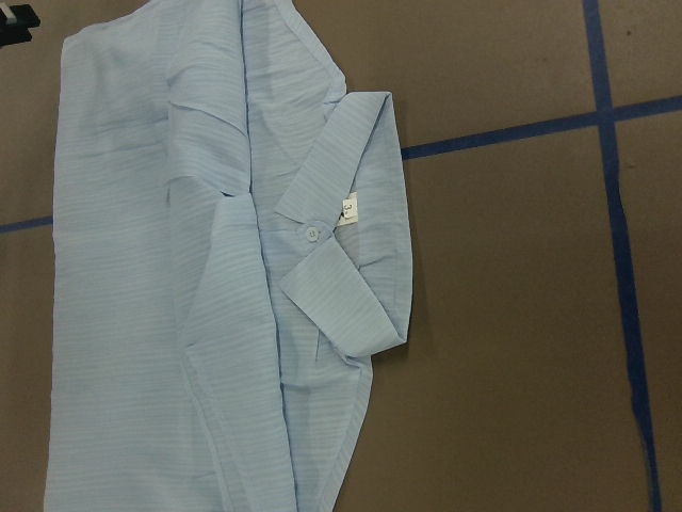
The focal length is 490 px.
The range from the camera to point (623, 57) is 34 cm.
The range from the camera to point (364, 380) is 37 cm.
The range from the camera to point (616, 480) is 29 cm.
